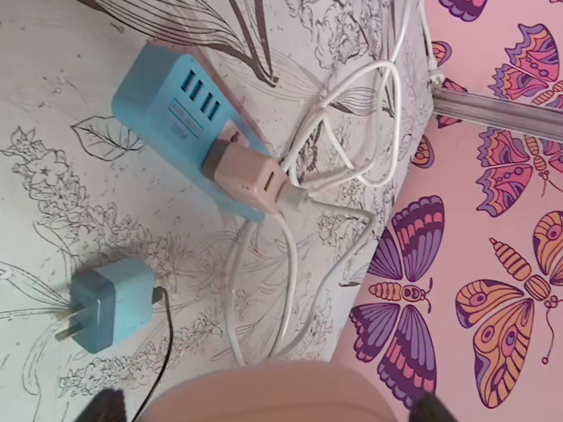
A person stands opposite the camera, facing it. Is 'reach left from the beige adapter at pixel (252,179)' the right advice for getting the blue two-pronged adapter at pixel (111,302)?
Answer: No
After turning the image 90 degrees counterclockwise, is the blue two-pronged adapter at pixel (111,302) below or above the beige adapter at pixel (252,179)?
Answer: Below
